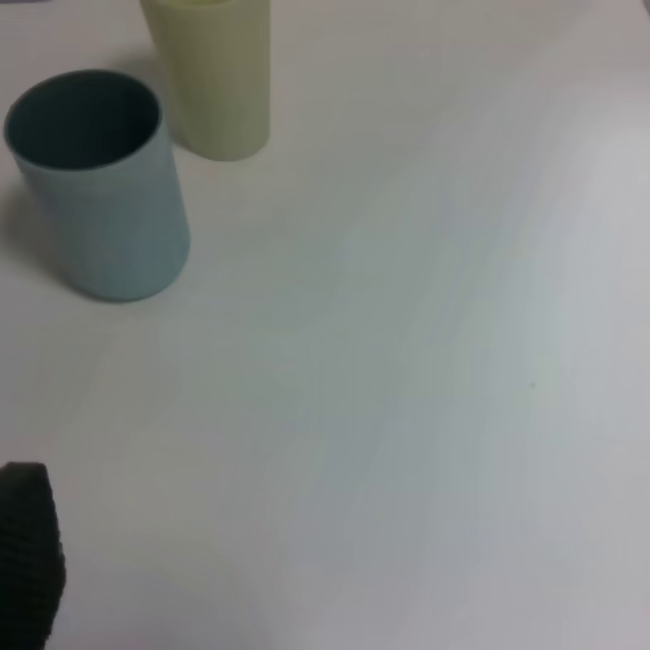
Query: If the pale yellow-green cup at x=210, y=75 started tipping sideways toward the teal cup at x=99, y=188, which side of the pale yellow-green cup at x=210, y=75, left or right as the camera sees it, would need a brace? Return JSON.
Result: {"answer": "left"}
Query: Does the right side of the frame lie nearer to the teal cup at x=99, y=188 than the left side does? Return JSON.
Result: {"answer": "no"}
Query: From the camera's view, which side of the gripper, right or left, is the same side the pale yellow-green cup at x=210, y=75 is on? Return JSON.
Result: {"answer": "left"}
